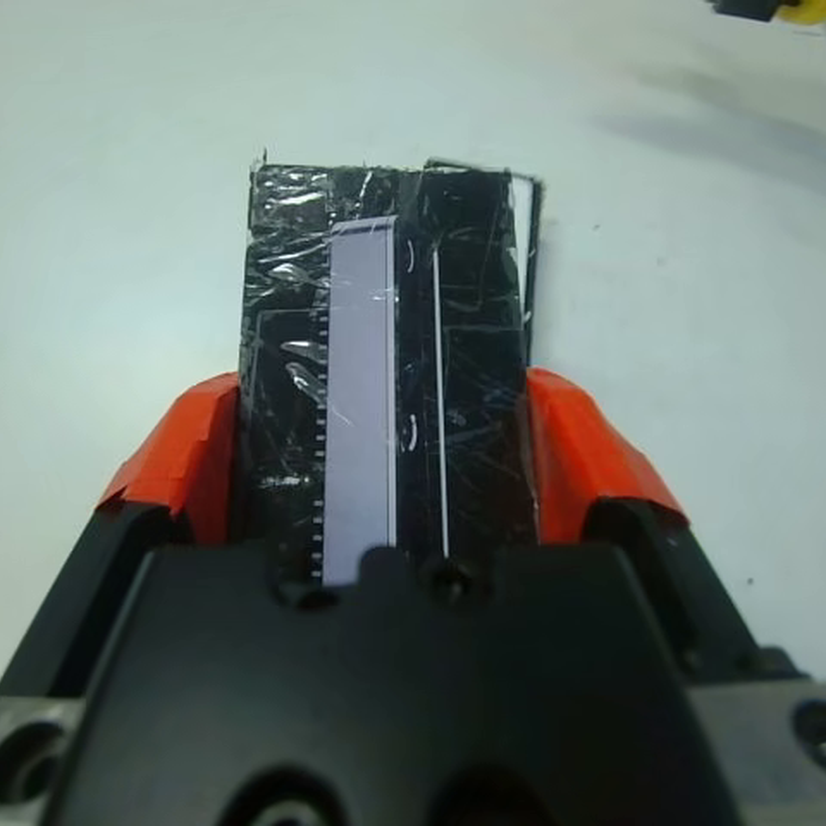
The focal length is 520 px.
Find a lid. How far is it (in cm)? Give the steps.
Position in the image: (384, 345)
Opposite edges: (242, 372), (524, 374)
Span in pixels = √((524 - 242)² + (374 - 372)²) = 282 px
True span ≈ 6.1 cm
Distance = focal length · true span / span in pixels = 520 · 6.1 / 282 = 11.2 cm
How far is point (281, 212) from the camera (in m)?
0.12
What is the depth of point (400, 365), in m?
0.11
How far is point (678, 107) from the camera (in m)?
0.29
